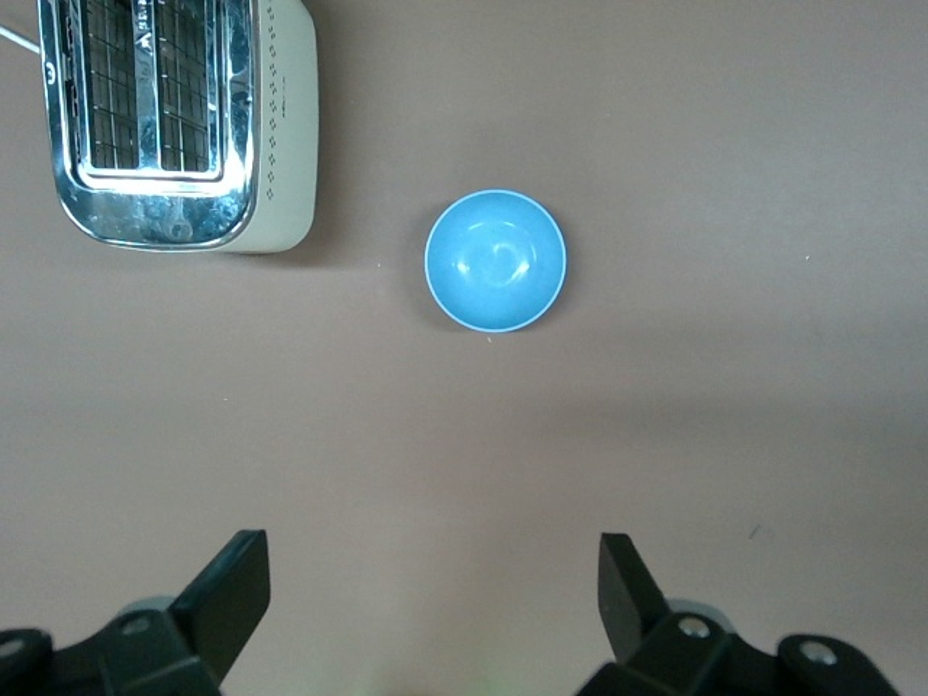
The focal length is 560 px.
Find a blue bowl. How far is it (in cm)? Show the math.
Pixel: (495, 250)
Opposite edges: (425, 261), (566, 261)
Size in pixels = 566 − 425 = 141 px
True size ≈ 14.0 cm
Distance from the camera = focal length × true size / size in pixels = 560 × 14.0 / 141 = 55.6 cm
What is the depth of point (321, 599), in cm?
65.6
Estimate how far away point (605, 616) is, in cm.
14.5
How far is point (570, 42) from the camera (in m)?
0.56
